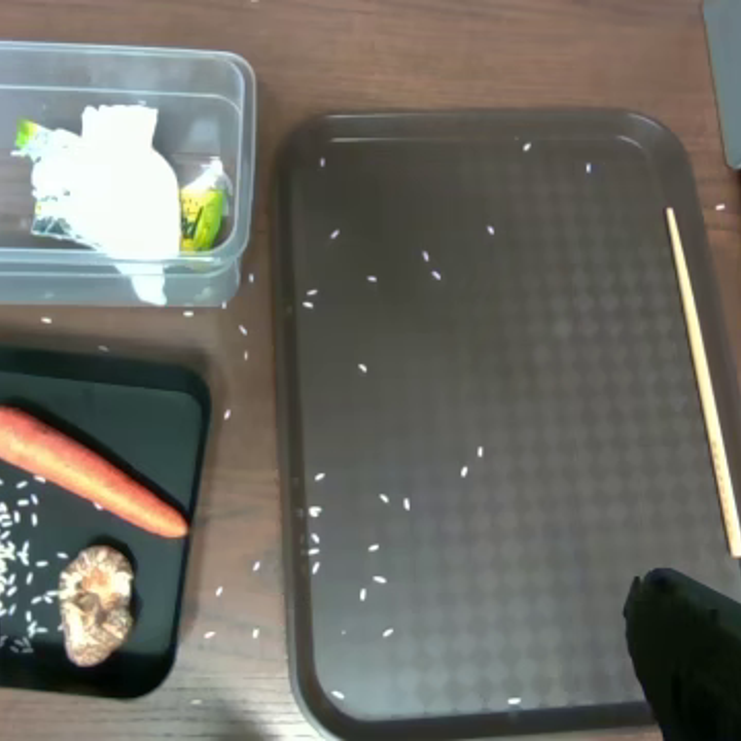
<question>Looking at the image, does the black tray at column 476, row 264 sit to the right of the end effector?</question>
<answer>yes</answer>
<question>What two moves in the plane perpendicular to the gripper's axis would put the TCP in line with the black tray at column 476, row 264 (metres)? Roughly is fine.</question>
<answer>right: 0.11 metres, down: 0.06 metres</answer>
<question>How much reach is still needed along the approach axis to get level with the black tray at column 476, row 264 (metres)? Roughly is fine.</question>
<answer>0.38 metres</answer>
